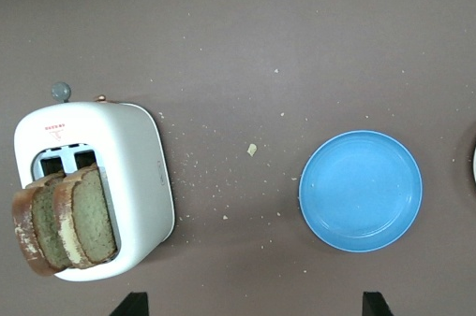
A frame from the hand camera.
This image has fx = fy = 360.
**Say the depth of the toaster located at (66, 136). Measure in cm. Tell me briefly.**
Roughly 42.7 cm.

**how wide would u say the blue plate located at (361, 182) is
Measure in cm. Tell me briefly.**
About 19.8 cm across.

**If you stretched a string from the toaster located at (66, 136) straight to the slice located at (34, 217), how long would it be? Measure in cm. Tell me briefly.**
That's roughly 10.5 cm.

